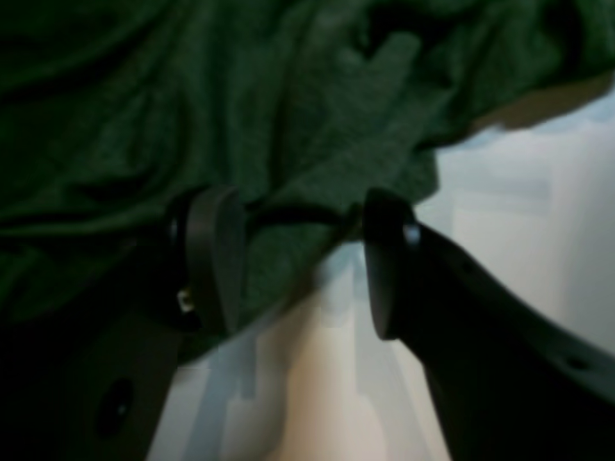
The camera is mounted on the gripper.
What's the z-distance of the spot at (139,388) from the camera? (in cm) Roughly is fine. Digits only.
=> 7
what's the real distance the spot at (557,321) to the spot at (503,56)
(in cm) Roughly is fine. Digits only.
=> 11
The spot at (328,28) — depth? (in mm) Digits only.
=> 133
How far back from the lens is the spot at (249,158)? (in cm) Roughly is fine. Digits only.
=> 14
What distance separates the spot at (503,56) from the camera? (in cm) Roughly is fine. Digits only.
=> 13
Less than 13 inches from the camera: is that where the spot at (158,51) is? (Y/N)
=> Y
